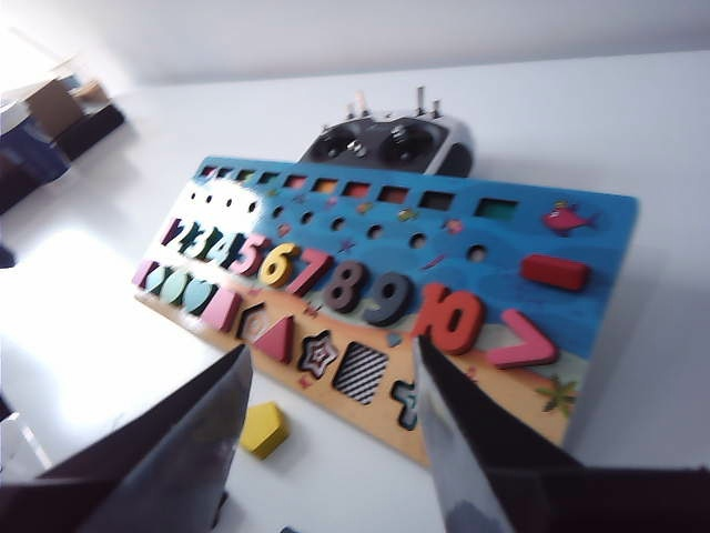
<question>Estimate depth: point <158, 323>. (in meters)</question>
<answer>0.503 meters</answer>
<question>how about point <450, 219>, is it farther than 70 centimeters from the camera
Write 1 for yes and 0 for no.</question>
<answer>0</answer>
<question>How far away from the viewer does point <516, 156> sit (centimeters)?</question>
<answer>47.5 centimeters</answer>
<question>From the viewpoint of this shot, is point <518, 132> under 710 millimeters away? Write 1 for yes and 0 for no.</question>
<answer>1</answer>
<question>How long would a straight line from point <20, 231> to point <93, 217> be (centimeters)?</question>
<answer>19.5 centimeters</answer>
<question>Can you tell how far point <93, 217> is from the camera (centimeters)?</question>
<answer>78.4 centimeters</answer>
